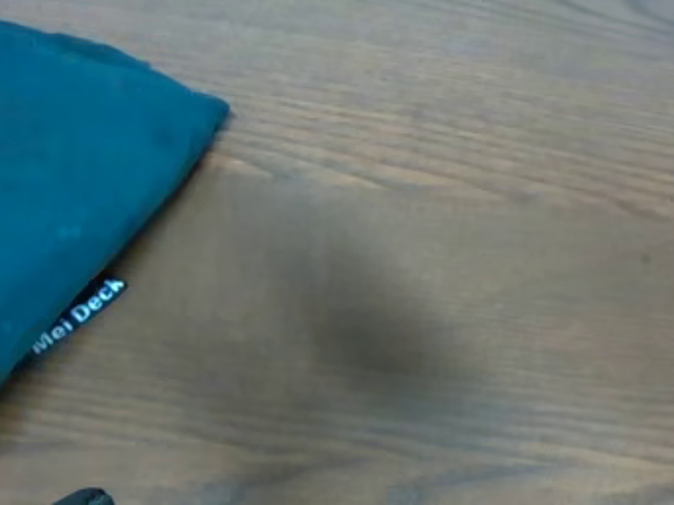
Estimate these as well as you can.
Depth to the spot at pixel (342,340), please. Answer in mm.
Approx. 370 millimetres

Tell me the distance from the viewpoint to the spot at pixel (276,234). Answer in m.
Approx. 0.41 metres

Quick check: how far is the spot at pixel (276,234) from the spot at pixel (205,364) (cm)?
Approx. 9 centimetres

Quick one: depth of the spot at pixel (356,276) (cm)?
Approx. 39 centimetres

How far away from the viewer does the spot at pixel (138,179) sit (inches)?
Approx. 14 inches

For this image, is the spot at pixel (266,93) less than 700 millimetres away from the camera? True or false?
True

